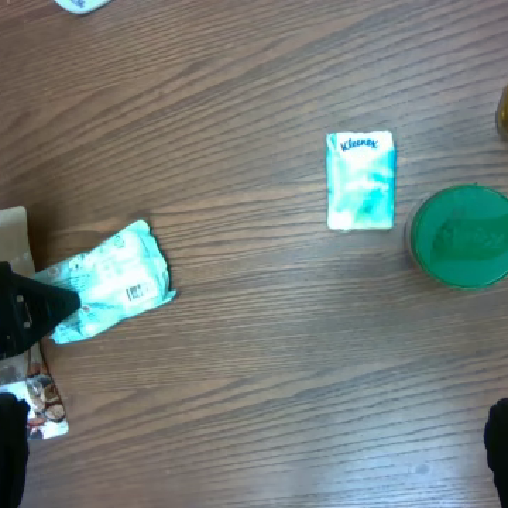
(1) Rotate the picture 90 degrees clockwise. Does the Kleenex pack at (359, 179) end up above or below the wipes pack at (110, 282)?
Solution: Below.
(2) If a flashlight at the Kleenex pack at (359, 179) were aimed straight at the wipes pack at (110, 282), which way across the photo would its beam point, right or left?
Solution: Left.
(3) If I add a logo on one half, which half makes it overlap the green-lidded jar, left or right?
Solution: Right.
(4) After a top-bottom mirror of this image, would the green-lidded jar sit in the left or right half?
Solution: Right.
